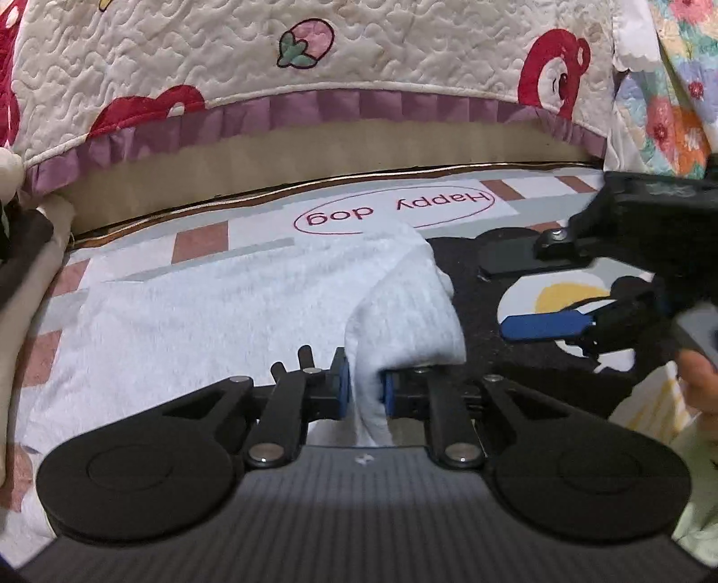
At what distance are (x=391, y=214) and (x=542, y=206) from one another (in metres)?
0.231

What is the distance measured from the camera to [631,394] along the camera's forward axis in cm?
19.9

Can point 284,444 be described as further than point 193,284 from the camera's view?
No

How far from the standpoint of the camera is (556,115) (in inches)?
18.34

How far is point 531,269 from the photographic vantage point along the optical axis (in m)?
0.121

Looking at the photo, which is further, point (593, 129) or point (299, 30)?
point (593, 129)

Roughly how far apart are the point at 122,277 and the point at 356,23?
41.5 cm

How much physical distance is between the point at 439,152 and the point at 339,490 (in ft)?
1.718

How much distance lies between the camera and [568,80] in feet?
1.439

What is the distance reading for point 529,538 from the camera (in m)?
0.037

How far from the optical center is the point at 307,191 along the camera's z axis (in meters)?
0.440

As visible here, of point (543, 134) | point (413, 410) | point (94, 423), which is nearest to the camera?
point (413, 410)

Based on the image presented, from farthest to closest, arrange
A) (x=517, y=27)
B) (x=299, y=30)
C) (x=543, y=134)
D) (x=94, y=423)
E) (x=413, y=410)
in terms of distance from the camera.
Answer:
(x=543, y=134) > (x=517, y=27) > (x=299, y=30) > (x=94, y=423) > (x=413, y=410)

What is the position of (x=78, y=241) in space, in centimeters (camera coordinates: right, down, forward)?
(-42.4, -5.8, 36.3)

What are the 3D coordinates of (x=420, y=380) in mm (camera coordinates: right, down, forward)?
(18, 31, 101)

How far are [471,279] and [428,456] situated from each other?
26.5 cm

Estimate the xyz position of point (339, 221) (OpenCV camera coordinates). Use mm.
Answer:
(-28, -68, 383)

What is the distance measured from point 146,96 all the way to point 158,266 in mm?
211

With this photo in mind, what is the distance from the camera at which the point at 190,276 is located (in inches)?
11.11

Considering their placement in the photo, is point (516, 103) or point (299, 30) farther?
point (516, 103)

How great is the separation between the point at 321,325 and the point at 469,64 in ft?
1.433

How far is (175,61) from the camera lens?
11.54 inches

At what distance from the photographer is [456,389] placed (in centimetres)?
9.0
